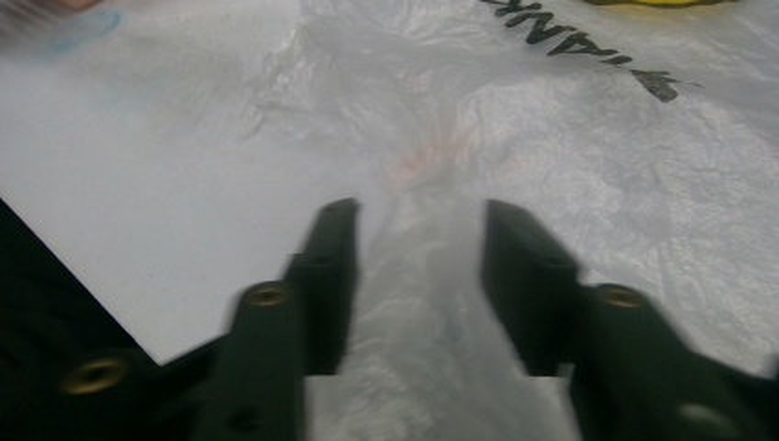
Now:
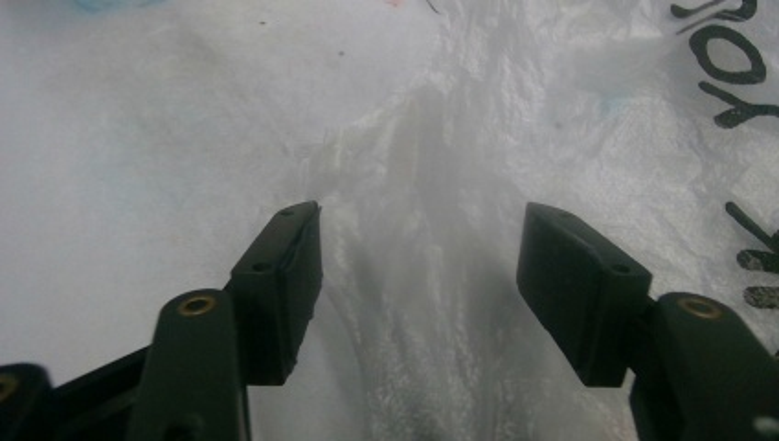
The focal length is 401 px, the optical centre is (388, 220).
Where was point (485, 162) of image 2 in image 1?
[319, 26]
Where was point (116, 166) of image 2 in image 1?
[113, 100]
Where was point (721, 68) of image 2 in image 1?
out of view
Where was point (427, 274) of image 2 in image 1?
[300, 73]
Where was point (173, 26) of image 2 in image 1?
[121, 38]
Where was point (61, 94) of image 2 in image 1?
[64, 87]
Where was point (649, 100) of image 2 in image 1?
out of view
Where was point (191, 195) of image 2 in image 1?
[162, 94]
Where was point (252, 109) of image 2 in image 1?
[184, 53]
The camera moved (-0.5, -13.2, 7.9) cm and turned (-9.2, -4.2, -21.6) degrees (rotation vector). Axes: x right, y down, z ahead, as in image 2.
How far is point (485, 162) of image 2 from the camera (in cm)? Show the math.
In image 1: (319, 26)
Lens distortion: small
Without the rotation = (319, 26) rotated by (9.2, 4.2, 21.6) degrees = (439, -67)
Disparity in y = -67 - 162 = -229 px
Pixels from centre = -67 - 220 = -287 px
Depth = (focal length * move down - pixels from centre * move ahead) / disparity = (401 * (-13.2) - (-287) * 7.9) / (-229) = (-5293.2 - (-2267.3)) / (-229) = -3025.9 / (-229) = 13.2 cm
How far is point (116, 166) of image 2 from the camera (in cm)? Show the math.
In image 1: (113, 100)
Lens distortion: small
Without the rotation = (113, 100) rotated by (9.2, 4.2, 21.6) degrees = (210, -60)
Disparity in y = -60 - 166 = -226 px
Pixels from centre = -60 - 220 = -280 px
Depth = (focal length * move down - pixels from centre * move ahead) / disparity = (401 * (-13.2) - (-280) * 7.9) / (-226) = (-5293.2 - (-2212)) / (-226) = -3081.2 / (-226) = 13.6 cm
